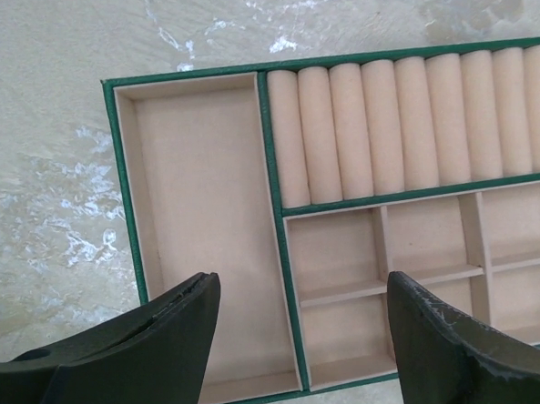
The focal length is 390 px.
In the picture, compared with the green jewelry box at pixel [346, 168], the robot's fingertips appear lower.
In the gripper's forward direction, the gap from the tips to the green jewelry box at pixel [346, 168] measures 58 mm.
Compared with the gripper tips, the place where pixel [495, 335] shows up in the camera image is lower.
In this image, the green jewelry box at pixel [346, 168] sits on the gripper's right.
